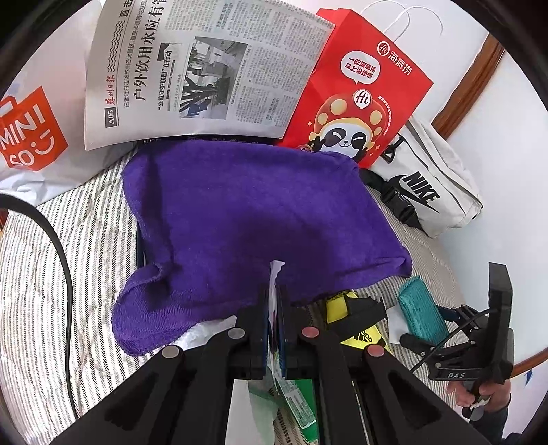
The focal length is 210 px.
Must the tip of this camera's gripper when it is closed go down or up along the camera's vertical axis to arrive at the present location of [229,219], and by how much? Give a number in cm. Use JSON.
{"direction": "up", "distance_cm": 5.5}

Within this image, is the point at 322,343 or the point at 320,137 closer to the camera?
the point at 322,343

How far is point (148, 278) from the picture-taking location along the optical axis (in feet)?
0.440

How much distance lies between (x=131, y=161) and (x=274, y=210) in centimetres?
18.6

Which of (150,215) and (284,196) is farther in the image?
(284,196)

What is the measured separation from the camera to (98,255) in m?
0.158

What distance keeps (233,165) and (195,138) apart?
0.064 meters

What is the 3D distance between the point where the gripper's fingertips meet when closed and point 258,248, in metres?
0.098

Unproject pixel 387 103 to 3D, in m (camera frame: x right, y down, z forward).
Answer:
(0.198, -0.228, 0.264)

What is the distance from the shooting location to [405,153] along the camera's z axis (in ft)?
1.136

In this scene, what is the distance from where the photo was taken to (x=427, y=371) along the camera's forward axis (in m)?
0.212

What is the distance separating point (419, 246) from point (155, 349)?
19.24 inches

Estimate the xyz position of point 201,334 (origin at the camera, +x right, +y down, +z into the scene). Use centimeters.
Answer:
(-5.4, 7.5, 14.3)

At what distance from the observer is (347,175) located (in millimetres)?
341

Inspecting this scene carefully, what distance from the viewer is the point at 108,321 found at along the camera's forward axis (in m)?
0.134

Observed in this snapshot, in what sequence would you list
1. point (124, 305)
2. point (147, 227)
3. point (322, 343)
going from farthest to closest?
point (147, 227) → point (124, 305) → point (322, 343)

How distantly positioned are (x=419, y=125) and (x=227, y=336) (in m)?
0.470

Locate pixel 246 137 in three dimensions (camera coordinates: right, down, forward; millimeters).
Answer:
(-35, -142, 274)

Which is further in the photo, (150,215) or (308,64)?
(308,64)

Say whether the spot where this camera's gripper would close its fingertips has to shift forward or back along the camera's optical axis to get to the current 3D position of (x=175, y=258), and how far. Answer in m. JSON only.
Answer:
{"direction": "forward", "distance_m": 0.054}

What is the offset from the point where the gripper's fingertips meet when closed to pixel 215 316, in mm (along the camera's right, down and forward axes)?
(-41, 24, 15)

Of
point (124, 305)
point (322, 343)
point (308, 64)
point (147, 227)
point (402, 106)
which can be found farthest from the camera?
point (402, 106)

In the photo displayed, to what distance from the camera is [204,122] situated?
22.2 centimetres

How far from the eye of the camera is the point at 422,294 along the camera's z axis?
0.214m

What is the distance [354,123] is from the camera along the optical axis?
0.949ft

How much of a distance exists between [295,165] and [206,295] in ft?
0.761

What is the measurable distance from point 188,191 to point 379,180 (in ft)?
1.263
